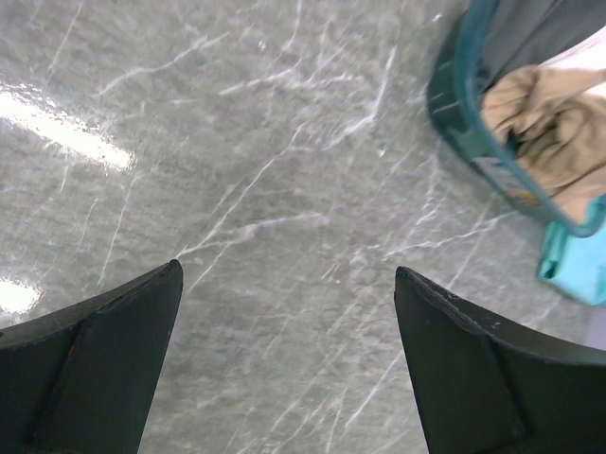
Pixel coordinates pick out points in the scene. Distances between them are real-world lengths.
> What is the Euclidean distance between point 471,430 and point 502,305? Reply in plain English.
In the real scene, point 471,430 and point 502,305 are separated by 56.0cm, point to point.
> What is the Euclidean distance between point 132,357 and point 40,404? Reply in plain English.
Between point 132,357 and point 40,404, the distance is 3.7cm.
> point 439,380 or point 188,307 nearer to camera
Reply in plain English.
In the comparison between point 439,380 and point 188,307, the closer to the camera is point 439,380.
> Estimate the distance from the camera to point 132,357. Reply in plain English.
Along the camera's viewing axis, point 132,357 is 10.7cm out.
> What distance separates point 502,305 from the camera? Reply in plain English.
Seen from the camera, point 502,305 lies at a depth of 56.6cm.
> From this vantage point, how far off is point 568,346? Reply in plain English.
As far as I can tell, point 568,346 is 7.2cm from the camera.
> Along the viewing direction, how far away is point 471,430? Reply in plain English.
The camera is separated from point 471,430 by 8.2cm.
